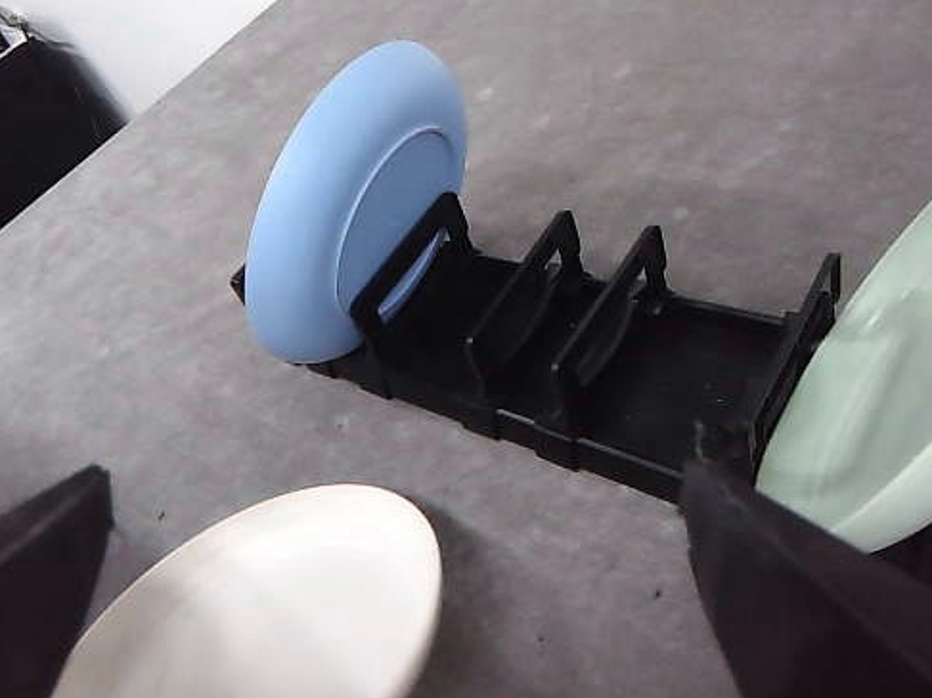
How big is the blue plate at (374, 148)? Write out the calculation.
Actual size ≈ 18.5 cm
Edge pixels: (258, 341), (439, 62)
Size in the image = √((439 - 258)² + (341 - 62)²) = 333 px
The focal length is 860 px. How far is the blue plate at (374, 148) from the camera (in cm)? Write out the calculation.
Depth = focal length × actual size / size in the image = 860 × 18.5 / 333 = 47.8 cm
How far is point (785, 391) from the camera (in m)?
0.405
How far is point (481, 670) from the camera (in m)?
0.395
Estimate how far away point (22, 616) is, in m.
0.097
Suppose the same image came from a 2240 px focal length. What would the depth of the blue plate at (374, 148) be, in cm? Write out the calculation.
Depth = focal length × actual size / size in the image = 2240 × 18.5 / 333 = 124.4 cm
